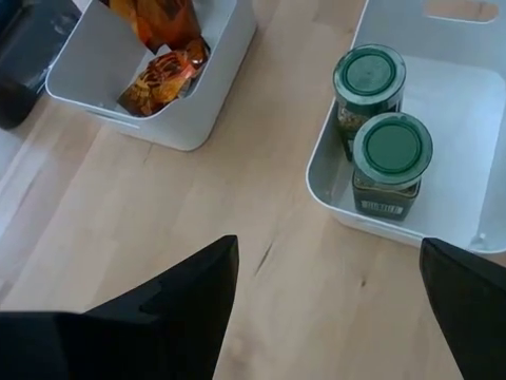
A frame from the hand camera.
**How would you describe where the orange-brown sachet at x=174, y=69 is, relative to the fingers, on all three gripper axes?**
133 mm to the left, then 57 mm up, then 283 mm forward

